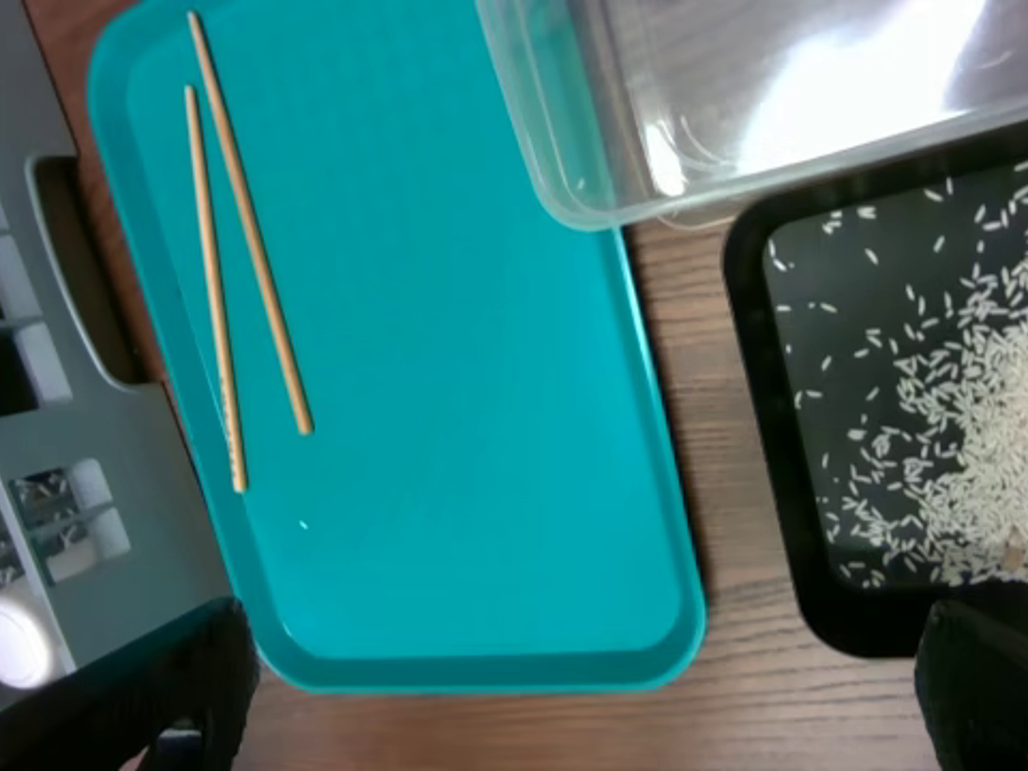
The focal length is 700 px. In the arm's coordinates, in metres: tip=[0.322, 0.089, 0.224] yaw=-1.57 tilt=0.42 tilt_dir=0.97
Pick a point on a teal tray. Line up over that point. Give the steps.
Teal tray: pixel (452, 534)
Going straight down, the gripper lands at: (763, 367)
Gap right in the image: about -0.162 m
Gap up in the image: about -0.106 m
Image right, in the arm's axes = (cos(yaw), sin(yaw)) = (cos(-1.57), sin(-1.57)) = (0.001, -1.000)
Image up, in the arm's axes = (-sin(yaw), cos(yaw)) = (1.000, 0.001)
Move = gap right * image right + gap up * image up = -0.162 * (0.001, -1.000) + (-0.106) * (1.000, 0.001) = (-0.106, 0.162) m
Goal = tip + move = (0.322, 0.089) + (-0.106, 0.162) = (0.216, 0.251) m
Length of the move = sqrt((-0.106)^2 + 0.162^2) = 0.194 m
Lined up already (within 0.02 m)? 0.194 >= 0.02, so no
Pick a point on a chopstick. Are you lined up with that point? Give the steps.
Chopstick: pixel (268, 288)
Going straight down, the gripper lands at: (763, 367)
Gap right in the image: about -0.279 m
Gap up in the image: about 0.027 m
Image right, in the arm's axes = (cos(yaw), sin(yaw)) = (cos(-1.57), sin(-1.57)) = (0.001, -1.000)
Image up, in the arm's axes = (-sin(yaw), cos(yaw)) = (1.000, 0.001)
Move = gap right * image right + gap up * image up = -0.279 * (0.001, -1.000) + 0.027 * (1.000, 0.001) = (0.027, 0.279) m
Goal = tip + move = (0.322, 0.089) + (0.027, 0.279) = (0.349, 0.368) m
Length of the move = sqrt(0.027^2 + 0.279^2) = 0.280 m
Lined up (within 0.02 m)? 0.280 >= 0.02, so no
